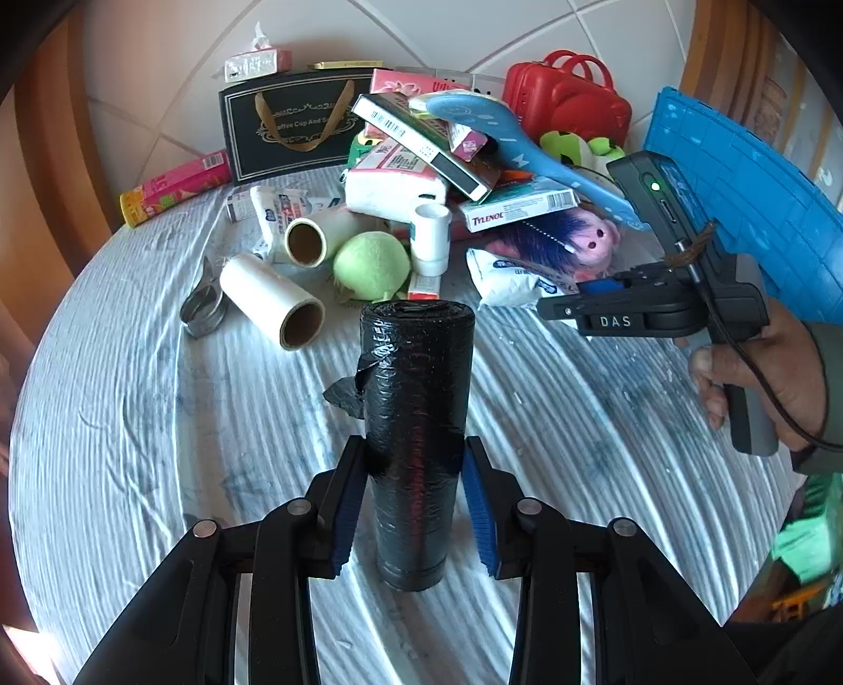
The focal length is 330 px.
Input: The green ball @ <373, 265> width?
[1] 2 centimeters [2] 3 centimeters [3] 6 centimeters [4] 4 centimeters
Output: 3
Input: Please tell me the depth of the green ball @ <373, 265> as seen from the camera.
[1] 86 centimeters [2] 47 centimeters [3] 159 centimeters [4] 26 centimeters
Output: 4
